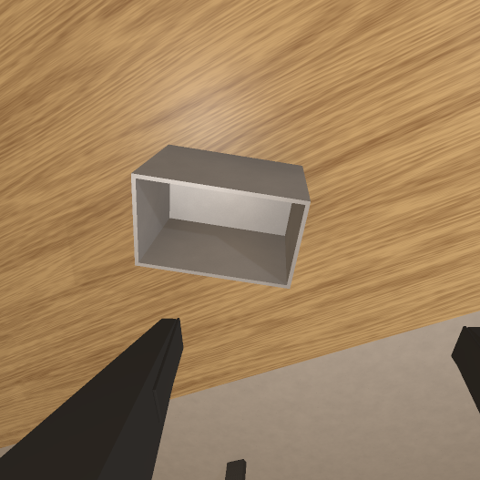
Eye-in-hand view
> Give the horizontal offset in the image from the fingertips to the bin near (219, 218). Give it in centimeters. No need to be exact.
left 5
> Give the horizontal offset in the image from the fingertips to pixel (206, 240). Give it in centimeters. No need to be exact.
left 6
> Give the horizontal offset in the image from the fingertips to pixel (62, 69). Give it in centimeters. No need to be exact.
left 15
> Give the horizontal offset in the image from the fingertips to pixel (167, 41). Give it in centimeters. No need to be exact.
left 8
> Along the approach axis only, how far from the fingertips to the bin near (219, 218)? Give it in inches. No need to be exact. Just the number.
6
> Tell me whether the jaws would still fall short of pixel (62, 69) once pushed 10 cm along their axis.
yes
